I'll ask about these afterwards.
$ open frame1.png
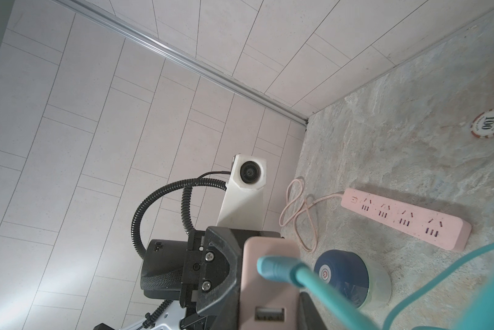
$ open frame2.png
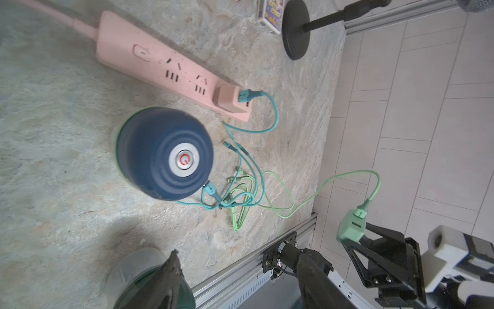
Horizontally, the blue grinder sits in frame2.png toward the left.
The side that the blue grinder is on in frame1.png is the right.
